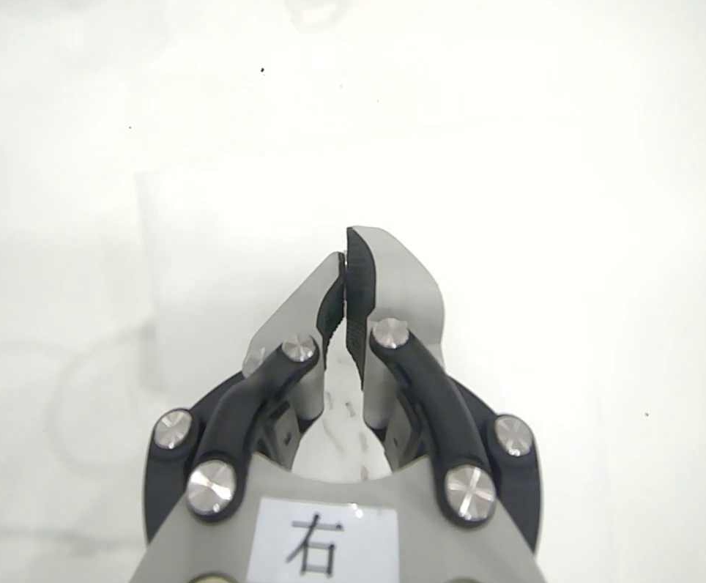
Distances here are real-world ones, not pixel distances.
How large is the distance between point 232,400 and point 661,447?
0.801ft

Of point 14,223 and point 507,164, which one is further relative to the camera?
point 507,164

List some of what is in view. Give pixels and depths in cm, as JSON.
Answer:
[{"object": "white table", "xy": [514, 101], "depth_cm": 20.4}]

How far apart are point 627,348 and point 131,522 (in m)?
0.266

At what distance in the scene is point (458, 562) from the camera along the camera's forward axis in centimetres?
5.5

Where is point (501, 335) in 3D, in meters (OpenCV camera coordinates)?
(0.078, 0.022, 0.189)

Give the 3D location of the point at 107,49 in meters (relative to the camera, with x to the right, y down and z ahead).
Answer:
(-0.134, -0.132, 0.163)

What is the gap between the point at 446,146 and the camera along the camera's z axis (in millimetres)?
193

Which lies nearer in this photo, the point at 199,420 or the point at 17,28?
the point at 199,420

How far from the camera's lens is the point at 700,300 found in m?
0.216

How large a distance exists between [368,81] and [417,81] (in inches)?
1.16

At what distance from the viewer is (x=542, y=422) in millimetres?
190

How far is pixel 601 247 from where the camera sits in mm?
205

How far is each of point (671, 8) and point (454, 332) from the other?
0.311 metres

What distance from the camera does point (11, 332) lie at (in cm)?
15.0

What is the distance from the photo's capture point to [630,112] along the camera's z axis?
219 mm

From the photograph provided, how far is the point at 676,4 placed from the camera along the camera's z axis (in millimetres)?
239
